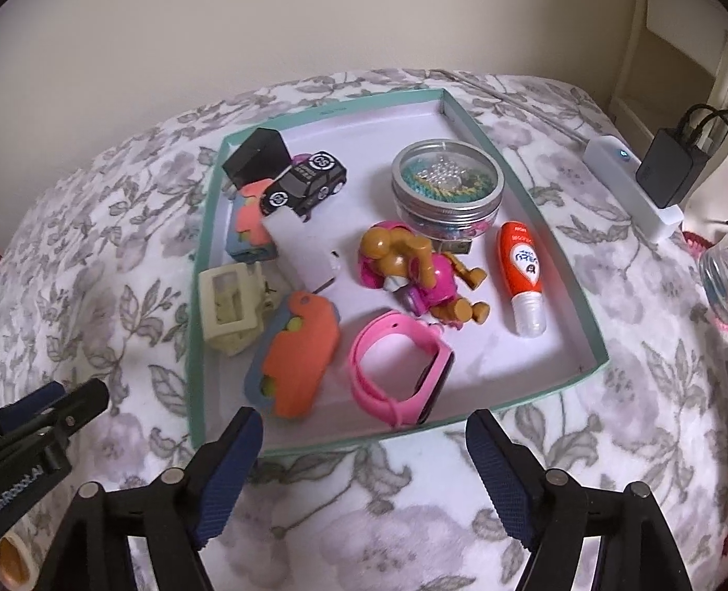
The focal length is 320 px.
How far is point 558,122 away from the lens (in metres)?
0.276

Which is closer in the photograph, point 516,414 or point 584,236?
point 516,414

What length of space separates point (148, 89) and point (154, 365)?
1.641ft

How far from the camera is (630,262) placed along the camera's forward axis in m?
0.189

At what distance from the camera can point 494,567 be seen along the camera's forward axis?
4.46 inches

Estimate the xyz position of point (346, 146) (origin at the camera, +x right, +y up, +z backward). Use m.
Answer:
(-0.016, 0.141, -0.278)

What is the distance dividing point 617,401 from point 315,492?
19.0cm

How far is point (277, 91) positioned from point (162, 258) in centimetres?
29.2

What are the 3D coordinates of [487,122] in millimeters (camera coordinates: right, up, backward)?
(128, 183, -283)

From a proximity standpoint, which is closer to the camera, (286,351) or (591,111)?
(286,351)

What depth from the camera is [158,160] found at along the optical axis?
1.092 ft

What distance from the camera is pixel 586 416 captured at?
0.479 ft

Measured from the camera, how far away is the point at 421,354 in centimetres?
17.7

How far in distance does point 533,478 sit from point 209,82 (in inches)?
22.82

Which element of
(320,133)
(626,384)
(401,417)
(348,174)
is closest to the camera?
(401,417)

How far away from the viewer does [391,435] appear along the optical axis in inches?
5.20

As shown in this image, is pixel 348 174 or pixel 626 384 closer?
pixel 626 384

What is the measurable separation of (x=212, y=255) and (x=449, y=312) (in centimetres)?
17.0

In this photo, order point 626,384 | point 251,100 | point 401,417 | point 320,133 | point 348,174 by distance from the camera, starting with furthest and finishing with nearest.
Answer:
point 251,100, point 320,133, point 348,174, point 626,384, point 401,417

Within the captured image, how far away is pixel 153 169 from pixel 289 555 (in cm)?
43.7

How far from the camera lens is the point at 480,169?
180 mm

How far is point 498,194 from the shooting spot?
16.4 cm

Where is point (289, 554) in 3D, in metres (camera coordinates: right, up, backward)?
(-0.042, -0.141, -0.131)
